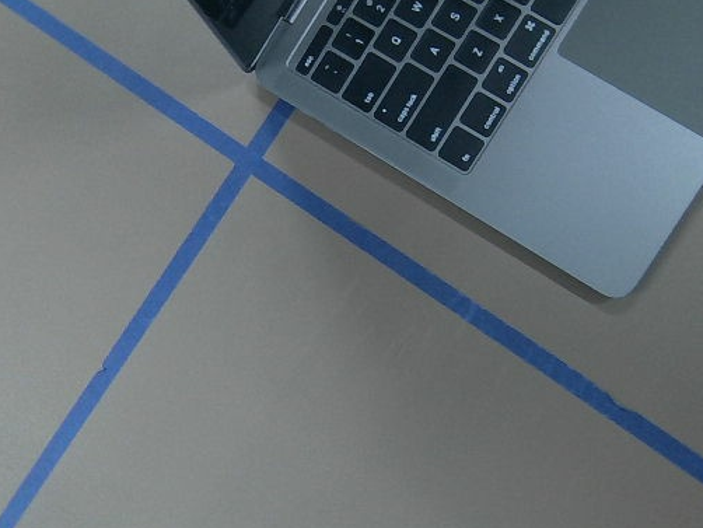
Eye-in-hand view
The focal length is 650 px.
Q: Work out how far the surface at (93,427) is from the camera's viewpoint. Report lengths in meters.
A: 0.337
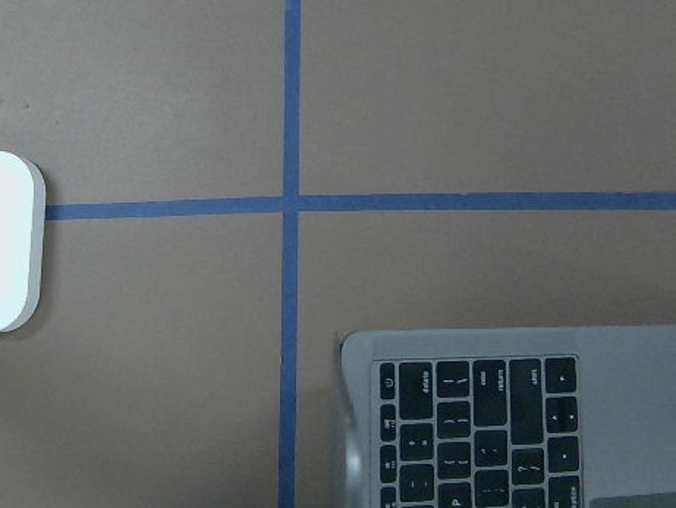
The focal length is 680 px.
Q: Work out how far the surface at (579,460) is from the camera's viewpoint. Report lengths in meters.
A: 0.334
